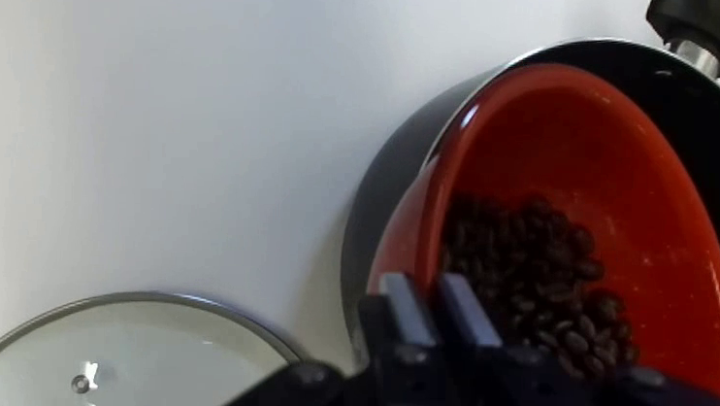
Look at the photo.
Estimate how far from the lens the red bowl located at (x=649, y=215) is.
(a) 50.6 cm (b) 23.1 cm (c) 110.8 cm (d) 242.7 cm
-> b
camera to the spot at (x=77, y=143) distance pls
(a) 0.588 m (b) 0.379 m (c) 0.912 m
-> b
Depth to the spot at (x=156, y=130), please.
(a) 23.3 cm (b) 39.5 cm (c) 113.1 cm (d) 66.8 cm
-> b
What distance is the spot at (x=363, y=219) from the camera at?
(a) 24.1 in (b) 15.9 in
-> b
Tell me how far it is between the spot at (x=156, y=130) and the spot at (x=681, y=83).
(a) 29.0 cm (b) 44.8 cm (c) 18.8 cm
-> a
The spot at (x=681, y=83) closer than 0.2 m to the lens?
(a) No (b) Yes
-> a
